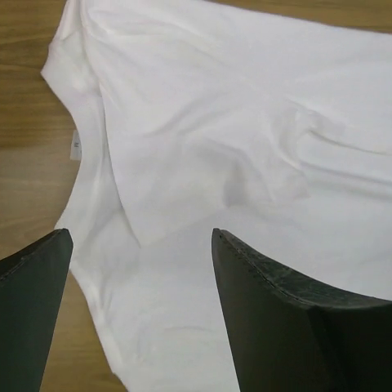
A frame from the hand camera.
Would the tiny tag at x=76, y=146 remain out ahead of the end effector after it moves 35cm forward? no
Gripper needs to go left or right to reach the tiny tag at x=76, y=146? left
